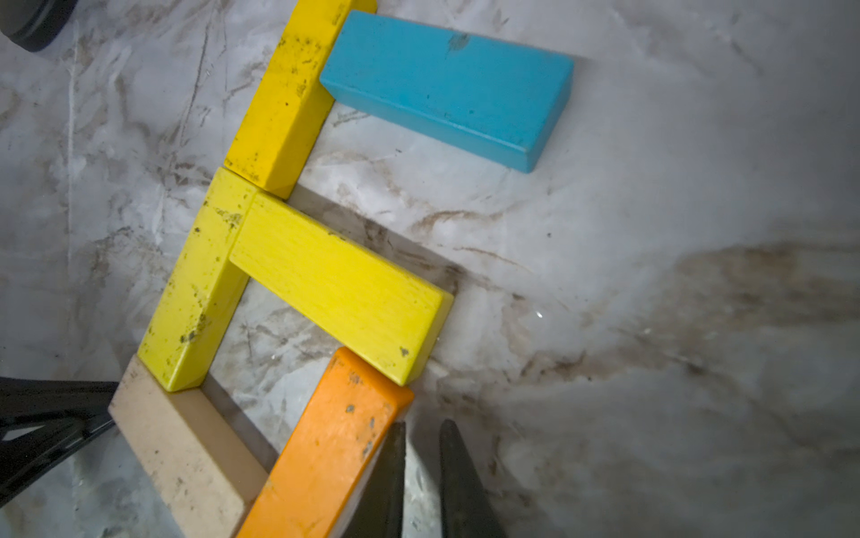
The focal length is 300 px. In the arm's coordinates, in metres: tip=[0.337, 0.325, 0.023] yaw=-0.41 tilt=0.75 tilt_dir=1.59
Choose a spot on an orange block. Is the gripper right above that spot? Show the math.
Orange block: at (356, 402)
Going straight down, the gripper lands at: (431, 434)
Error right in the picture ≈ -0.020 m
Error up in the picture ≈ 0.011 m
Picture right, in the arm's axes = (cos(yaw), sin(yaw)) = (cos(-0.41), sin(-0.41)) = (0.917, -0.399)
Picture up, in the arm's axes = (-sin(yaw), cos(yaw)) = (0.399, 0.917)
Move = error right * picture right + error up * picture up = -0.020 * (0.917, -0.399) + 0.011 * (0.399, 0.917) = (-0.014, 0.018) m
Target = tip + move = (0.337, 0.325) + (-0.014, 0.018) = (0.323, 0.343) m
Length of the move = sqrt((-0.014)^2 + 0.018^2) = 0.023 m
Lined up (within 0.02 m)? 0.023 >= 0.02, so no
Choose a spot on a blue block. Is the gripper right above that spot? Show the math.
Blue block: at (479, 92)
Going straight down, the gripper lands at: (431, 434)
Error right in the picture ≈ 0.022 m
Error up in the picture ≈ 0.099 m
Picture right, in the arm's axes = (cos(yaw), sin(yaw)) = (cos(-0.41), sin(-0.41)) = (0.917, -0.399)
Picture up, in the arm's axes = (-sin(yaw), cos(yaw)) = (0.399, 0.917)
Move = error right * picture right + error up * picture up = 0.022 * (0.917, -0.399) + 0.099 * (0.399, 0.917) = (0.060, 0.082) m
Target = tip + move = (0.337, 0.325) + (0.060, 0.082) = (0.397, 0.407) m
Length of the move = sqrt(0.060^2 + 0.082^2) = 0.102 m
Lined up (within 0.02 m)? 0.102 >= 0.02, so no
